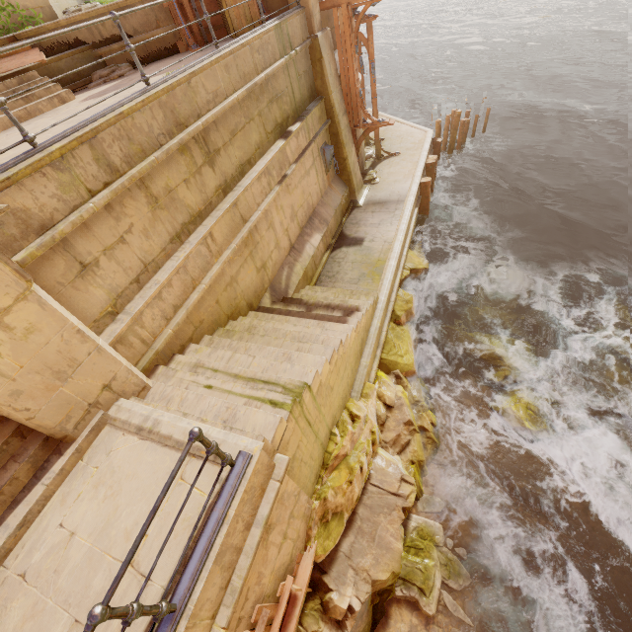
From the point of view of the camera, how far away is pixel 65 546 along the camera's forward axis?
3.23 m

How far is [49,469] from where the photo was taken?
368cm

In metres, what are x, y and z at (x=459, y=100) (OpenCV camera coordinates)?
(10.73, -16.12, 23.61)

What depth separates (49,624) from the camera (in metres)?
2.83

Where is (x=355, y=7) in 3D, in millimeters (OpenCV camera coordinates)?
(1146, -9064, 9281)

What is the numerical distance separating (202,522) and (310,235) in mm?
8419

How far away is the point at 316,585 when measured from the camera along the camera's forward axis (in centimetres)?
551

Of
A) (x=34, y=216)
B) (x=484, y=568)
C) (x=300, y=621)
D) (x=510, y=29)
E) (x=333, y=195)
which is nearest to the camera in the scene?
(x=34, y=216)

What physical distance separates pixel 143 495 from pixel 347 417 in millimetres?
4138

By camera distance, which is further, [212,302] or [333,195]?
[333,195]

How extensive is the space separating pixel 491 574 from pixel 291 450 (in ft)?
17.0

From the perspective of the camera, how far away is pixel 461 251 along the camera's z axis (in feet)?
43.1

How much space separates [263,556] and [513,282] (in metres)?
10.8

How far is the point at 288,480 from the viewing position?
4.41 m

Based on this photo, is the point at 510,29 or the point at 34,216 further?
the point at 510,29

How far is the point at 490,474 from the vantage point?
283 inches

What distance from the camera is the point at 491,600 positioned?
5945 millimetres

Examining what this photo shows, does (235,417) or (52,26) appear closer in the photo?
(235,417)

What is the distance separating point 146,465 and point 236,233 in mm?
4852

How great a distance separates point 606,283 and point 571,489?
7.51 meters

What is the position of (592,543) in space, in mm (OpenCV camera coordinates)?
(5459, 4502, 6250)

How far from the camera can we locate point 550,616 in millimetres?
5766

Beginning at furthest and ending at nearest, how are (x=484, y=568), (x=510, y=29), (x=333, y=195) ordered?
(x=510, y=29) > (x=333, y=195) > (x=484, y=568)
